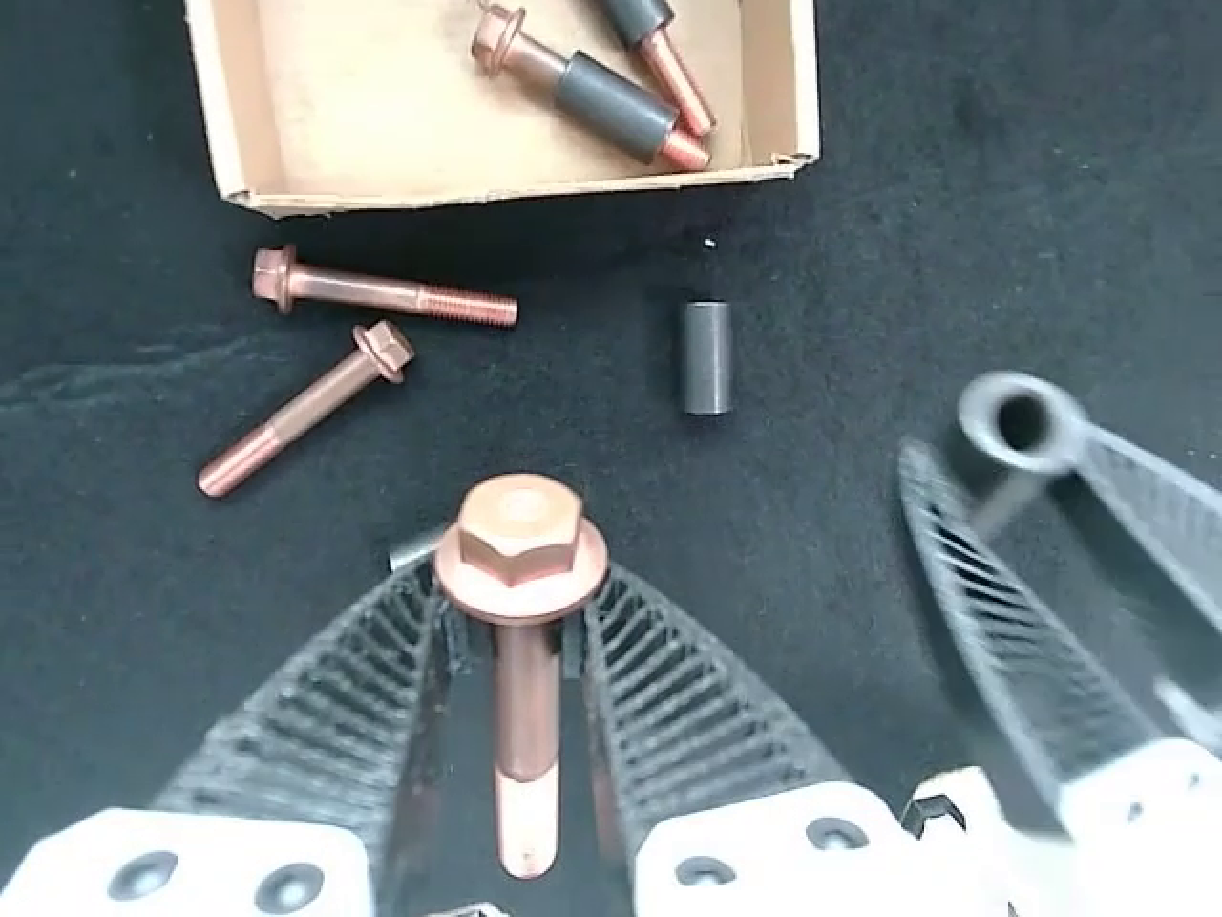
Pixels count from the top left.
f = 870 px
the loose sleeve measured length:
3 cm.
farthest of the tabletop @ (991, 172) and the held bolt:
The tabletop.
